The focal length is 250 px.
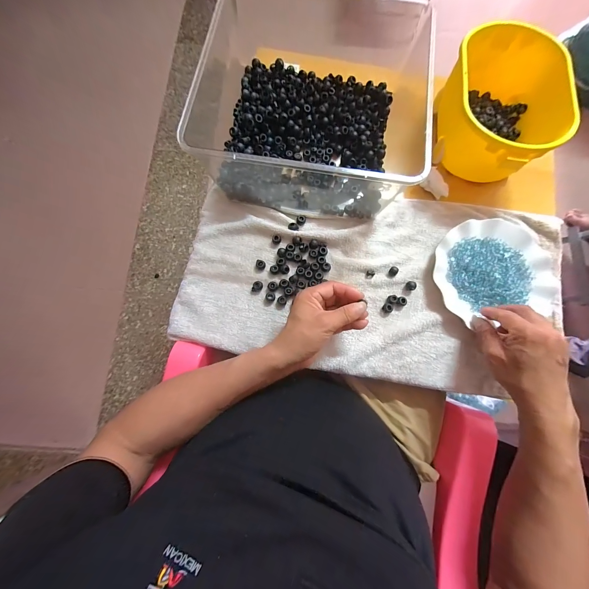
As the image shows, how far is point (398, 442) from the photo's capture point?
1.260 feet

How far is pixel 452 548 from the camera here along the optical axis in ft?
1.133

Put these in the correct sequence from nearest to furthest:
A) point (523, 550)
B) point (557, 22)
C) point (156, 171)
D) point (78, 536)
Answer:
1. point (78, 536)
2. point (523, 550)
3. point (156, 171)
4. point (557, 22)

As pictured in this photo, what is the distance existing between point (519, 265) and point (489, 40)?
14.42 inches

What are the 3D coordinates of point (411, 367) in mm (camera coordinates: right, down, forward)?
(177, 111, 380)

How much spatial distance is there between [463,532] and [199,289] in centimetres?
51.8

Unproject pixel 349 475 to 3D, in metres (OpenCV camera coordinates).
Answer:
(0.080, 0.259, 0.359)

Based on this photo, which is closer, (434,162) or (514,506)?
(514,506)

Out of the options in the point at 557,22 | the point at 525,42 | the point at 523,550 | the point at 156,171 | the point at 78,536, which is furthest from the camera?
the point at 557,22

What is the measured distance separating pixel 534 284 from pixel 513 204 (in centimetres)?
24.8

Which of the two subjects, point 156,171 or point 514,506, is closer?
point 514,506

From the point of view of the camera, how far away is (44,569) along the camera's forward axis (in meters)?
0.210

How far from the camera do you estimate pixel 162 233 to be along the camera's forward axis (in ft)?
3.146

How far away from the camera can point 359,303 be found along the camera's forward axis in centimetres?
32.3

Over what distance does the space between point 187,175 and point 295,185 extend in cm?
79.2

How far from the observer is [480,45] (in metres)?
0.408

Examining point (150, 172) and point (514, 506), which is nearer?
point (514, 506)

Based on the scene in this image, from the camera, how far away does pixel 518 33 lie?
40.7 centimetres

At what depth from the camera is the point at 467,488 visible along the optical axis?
35.8 cm

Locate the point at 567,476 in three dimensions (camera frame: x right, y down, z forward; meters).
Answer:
(0.292, 0.195, 0.269)

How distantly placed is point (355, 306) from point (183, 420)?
0.811ft

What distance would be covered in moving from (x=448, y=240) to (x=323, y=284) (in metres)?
0.231

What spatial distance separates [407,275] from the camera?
0.411m
